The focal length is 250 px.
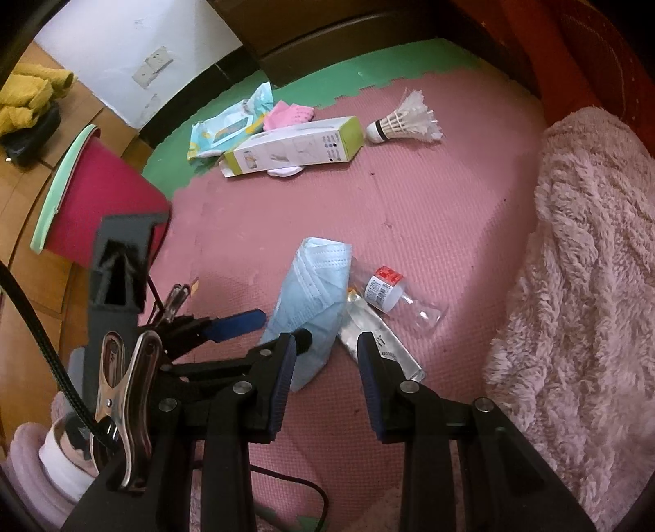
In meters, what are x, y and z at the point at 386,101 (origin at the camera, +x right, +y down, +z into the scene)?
(0.086, -0.256, 0.301)

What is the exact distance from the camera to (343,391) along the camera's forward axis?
190 mm

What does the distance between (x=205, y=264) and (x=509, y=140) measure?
42.1 centimetres

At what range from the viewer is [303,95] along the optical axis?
401mm

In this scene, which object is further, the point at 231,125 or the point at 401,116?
the point at 231,125

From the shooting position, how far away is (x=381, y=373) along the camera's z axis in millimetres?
87

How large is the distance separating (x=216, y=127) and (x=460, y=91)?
0.466m

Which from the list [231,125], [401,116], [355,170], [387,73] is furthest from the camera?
[231,125]

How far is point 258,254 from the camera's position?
28.1cm

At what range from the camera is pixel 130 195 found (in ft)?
1.029

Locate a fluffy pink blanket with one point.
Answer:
[593, 266]

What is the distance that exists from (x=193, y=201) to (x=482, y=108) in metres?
0.495

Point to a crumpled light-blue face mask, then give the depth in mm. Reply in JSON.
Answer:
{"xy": [315, 286], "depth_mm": 187}

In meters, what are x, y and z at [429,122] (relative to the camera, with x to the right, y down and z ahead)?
(0.105, -0.157, 0.211)

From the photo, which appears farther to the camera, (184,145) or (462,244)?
(184,145)

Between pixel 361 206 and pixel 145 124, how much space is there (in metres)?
1.098

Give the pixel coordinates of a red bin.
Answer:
(98, 204)

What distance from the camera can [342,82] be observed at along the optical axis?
1.215 feet

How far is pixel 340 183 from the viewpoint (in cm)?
27.1

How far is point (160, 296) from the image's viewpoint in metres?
0.349

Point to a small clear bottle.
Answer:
(392, 295)

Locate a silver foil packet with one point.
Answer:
(377, 335)
